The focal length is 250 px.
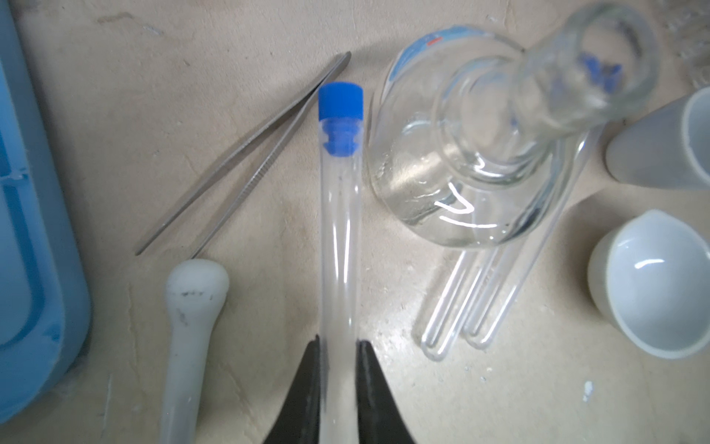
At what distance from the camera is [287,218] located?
12.9cm

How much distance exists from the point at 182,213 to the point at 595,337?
0.768ft

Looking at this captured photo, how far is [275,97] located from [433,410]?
17.5cm

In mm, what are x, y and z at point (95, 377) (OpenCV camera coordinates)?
(-115, 72, 116)

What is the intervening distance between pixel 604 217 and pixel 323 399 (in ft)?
0.596

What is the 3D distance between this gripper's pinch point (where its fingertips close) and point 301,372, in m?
0.022

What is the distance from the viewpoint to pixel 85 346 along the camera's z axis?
117 mm

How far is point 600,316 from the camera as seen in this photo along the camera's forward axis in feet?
0.468

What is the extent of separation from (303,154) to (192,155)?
0.184ft

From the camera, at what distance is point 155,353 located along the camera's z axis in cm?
11.9

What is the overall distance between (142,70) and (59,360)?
128mm

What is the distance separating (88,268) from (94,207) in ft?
0.091

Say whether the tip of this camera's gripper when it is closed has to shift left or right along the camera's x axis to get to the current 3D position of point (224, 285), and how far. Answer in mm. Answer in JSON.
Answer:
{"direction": "left", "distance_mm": 51}

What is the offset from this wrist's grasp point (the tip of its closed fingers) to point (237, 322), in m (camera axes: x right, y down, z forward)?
(-0.050, -0.001, 0.029)

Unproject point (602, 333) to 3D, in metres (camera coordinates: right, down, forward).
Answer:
(0.150, 0.064, 0.142)

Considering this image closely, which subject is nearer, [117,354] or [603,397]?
[117,354]

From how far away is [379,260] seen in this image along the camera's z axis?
0.433 feet

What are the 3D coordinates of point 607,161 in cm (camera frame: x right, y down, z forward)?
(15.6, -2.9, 14.5)

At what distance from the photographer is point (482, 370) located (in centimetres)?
13.4

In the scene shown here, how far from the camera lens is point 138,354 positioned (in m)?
0.119

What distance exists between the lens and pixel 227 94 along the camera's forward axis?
0.130m

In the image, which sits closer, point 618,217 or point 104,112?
point 104,112

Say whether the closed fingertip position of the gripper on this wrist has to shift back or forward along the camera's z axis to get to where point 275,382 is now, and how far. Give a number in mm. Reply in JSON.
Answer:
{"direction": "forward", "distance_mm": 29}

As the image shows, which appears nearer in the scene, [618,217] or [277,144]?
[277,144]

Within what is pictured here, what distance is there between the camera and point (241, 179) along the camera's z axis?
0.128m
